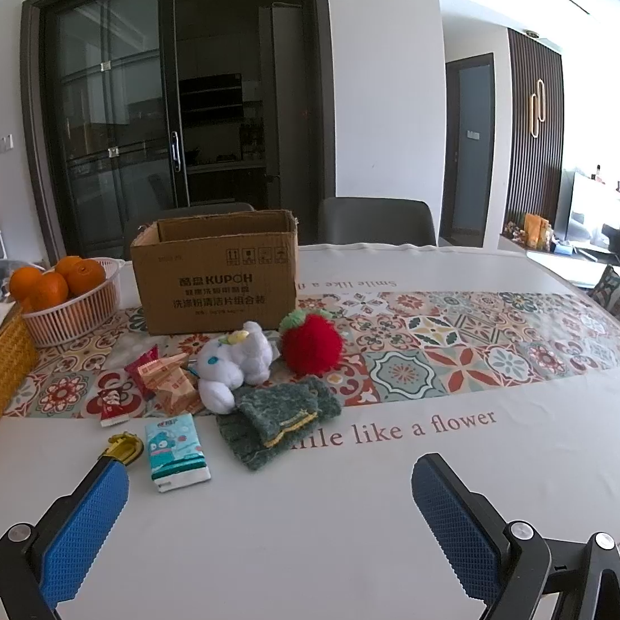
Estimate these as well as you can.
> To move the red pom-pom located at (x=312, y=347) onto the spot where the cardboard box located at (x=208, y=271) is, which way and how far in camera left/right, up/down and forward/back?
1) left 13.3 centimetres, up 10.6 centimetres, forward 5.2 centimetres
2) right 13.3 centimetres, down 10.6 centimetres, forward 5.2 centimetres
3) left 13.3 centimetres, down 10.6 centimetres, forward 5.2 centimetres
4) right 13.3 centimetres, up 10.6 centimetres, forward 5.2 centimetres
1)
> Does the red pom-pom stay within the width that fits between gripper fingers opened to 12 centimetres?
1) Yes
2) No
1)
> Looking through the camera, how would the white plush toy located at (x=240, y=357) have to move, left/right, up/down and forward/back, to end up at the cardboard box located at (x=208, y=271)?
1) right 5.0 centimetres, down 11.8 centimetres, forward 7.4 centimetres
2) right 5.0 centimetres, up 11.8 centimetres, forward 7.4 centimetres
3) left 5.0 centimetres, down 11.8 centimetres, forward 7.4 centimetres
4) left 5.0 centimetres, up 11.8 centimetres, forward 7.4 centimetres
4)
